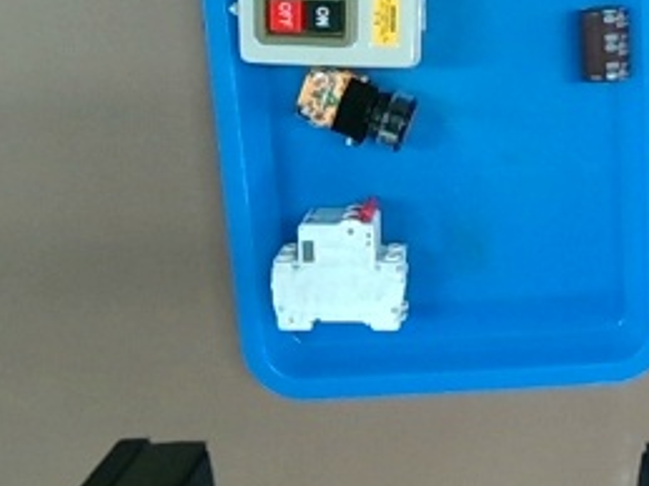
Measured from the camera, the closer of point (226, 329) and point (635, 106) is point (635, 106).
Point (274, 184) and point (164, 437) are 7.6 inches apart.
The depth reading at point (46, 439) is 27.5 inches.
